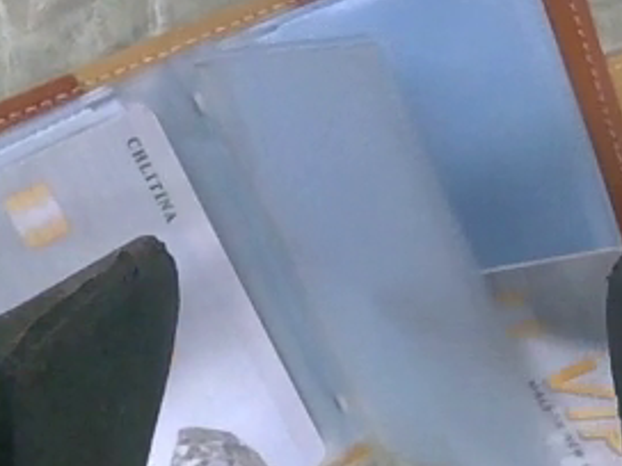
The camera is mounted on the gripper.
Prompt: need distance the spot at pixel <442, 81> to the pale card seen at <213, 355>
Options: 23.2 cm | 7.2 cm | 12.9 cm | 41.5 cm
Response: 7.2 cm

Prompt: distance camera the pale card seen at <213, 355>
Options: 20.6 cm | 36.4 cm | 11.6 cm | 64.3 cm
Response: 20.6 cm

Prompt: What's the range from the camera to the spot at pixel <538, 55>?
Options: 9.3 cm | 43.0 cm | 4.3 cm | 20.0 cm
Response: 20.0 cm

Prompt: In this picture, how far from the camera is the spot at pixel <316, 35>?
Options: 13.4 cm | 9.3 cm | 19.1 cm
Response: 19.1 cm

